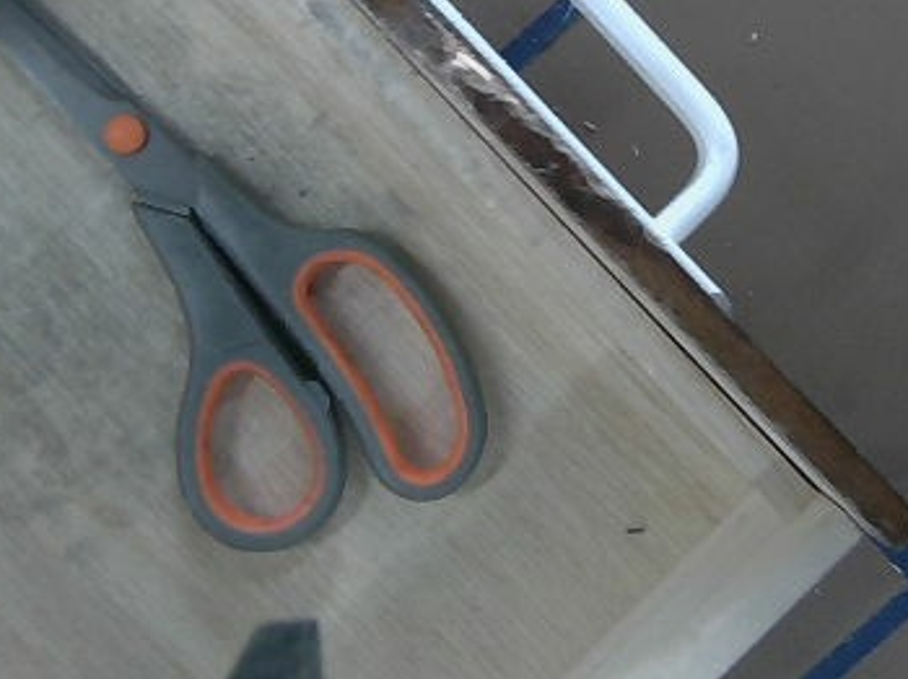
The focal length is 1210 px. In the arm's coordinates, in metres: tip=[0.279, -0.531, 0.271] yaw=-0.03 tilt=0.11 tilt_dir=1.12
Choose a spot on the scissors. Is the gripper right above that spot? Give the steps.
Scissors: pixel (250, 270)
Spot straight below the gripper: (616, 430)
Offset right in the picture ~ -0.091 m
Offset up in the picture ~ 0.044 m
Picture right, in the arm's axes = (cos(yaw), sin(yaw)) = (cos(-0.03), sin(-0.03)) = (1.000, -0.030)
Picture up, in the arm's axes = (-sin(yaw), cos(yaw)) = (0.030, 1.000)
Move = offset right * picture right + offset up * picture up = -0.091 * (1.000, -0.030) + 0.044 * (0.030, 1.000) = (-0.090, 0.047) m
New position = tip + move = (0.279, -0.531) + (-0.090, 0.047) = (0.189, -0.484) m
Distance to move = sqrt((-0.090)**2 + 0.047**2) = 0.102 m
Lined up (within 0.02 m)? 0.102 >= 0.02, so no
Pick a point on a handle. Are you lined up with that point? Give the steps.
Handle: pixel (232, 353)
Spot straight below the gripper: (616, 430)
Offset right in the picture ~ -0.096 m
Offset up in the picture ~ 0.023 m
Picture right, in the arm's axes = (cos(yaw), sin(yaw)) = (cos(-0.03), sin(-0.03)) = (1.000, -0.030)
Picture up, in the arm's axes = (-sin(yaw), cos(yaw)) = (0.030, 1.000)
Move = offset right * picture right + offset up * picture up = -0.096 * (1.000, -0.030) + 0.023 * (0.030, 1.000) = (-0.095, 0.026) m
New position = tip + move = (0.279, -0.531) + (-0.095, 0.026) = (0.184, -0.505) m
Distance to move = sqrt((-0.095)**2 + 0.026**2) = 0.098 m
Lined up (within 0.02 m)? 0.098 >= 0.02, so no
